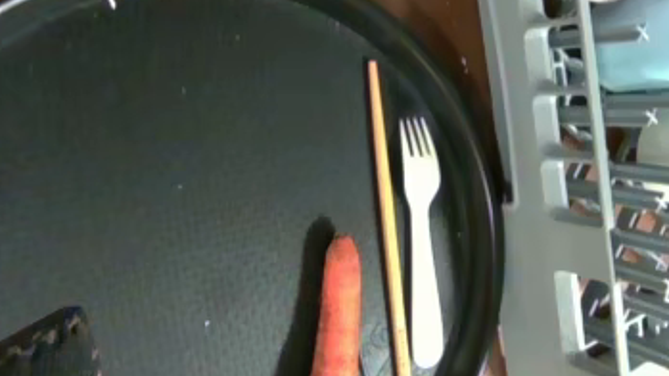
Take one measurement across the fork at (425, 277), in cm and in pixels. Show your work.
True size ≈ 16.1 cm
Endpoints: (419, 117), (429, 366)
Apparent size = √((429 - 419)² + (366 - 117)²) = 249 px
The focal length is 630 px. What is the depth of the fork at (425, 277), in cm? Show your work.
Distance = focal length · true size / apparent size = 630 · 16.1 / 249 = 40.7 cm
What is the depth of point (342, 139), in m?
0.37
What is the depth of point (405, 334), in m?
0.39
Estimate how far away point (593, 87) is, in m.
0.34
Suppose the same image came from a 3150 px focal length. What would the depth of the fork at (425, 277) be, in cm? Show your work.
Distance = focal length · true size / apparent size = 3150 · 16.1 / 249 = 203.7 cm
